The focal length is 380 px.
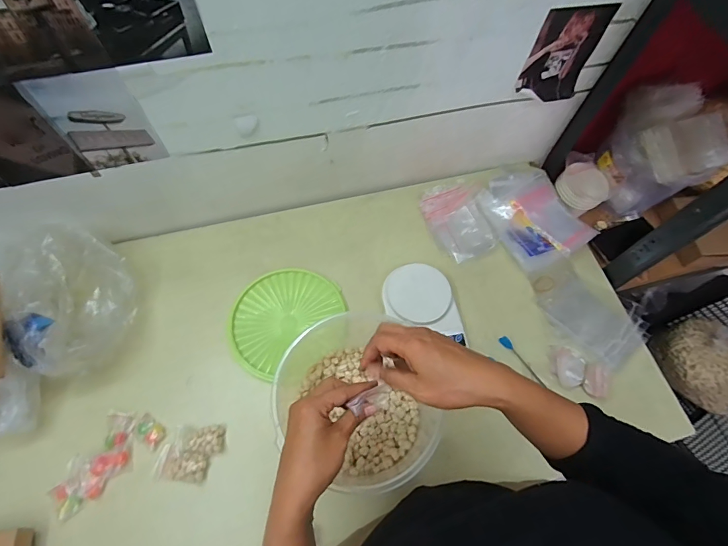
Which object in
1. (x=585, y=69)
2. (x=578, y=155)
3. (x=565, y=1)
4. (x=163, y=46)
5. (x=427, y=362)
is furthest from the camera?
(x=578, y=155)

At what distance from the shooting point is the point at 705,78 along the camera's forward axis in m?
0.73

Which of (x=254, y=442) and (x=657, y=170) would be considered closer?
(x=254, y=442)

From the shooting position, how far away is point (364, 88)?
1.956 ft

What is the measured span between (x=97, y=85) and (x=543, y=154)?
0.81 meters

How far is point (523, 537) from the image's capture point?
27.9 centimetres

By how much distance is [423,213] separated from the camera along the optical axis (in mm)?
806

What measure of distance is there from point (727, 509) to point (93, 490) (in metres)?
0.77

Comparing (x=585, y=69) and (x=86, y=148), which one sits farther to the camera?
(x=585, y=69)

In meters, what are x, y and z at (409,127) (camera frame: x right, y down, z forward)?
(0.087, -0.274, 0.723)

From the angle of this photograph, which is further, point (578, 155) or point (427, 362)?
point (578, 155)

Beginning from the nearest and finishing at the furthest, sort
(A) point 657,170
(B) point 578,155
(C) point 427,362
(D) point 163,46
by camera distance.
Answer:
1. (C) point 427,362
2. (D) point 163,46
3. (A) point 657,170
4. (B) point 578,155

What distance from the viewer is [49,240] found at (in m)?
0.62

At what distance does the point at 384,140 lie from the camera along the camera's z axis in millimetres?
732

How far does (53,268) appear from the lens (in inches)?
24.32

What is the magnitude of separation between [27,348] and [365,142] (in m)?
0.64

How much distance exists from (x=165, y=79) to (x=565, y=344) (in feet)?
2.48

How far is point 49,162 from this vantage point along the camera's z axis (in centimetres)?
61.4

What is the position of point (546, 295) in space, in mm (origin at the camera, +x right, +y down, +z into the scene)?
(351, 44, 736)

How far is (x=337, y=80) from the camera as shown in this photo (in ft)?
1.87

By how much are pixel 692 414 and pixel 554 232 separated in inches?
46.68

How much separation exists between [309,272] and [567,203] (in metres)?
0.60

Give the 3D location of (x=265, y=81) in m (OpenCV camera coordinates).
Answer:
(-0.140, -0.271, 0.542)
